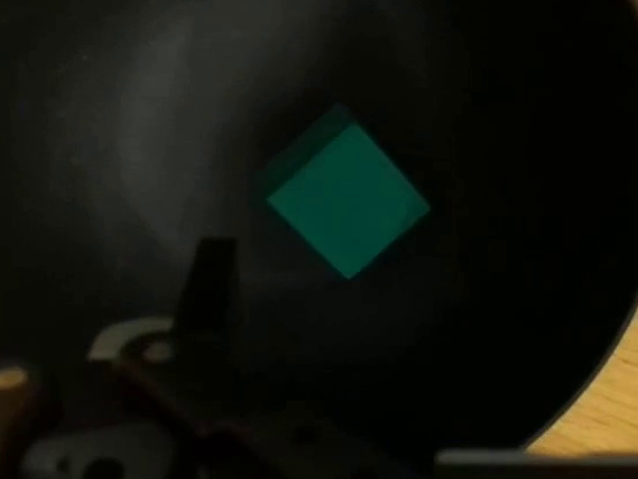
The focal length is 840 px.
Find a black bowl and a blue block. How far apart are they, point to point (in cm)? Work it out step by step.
Black bowl: pixel (28, 60), depth ≈ 20.5 cm
Blue block: pixel (351, 203), depth ≈ 22.2 cm
Offset in the image plane ≈ 8.7 cm
Depth offset = 22.2 - 20.5 = 1.7 cm
Straight-line distance = √(offset in the image plane² + depth offset²) = √(8.7² + 1.7²) = 8.9 cm
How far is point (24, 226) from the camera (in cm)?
21.9
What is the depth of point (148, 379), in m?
0.11
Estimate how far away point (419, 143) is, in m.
0.24
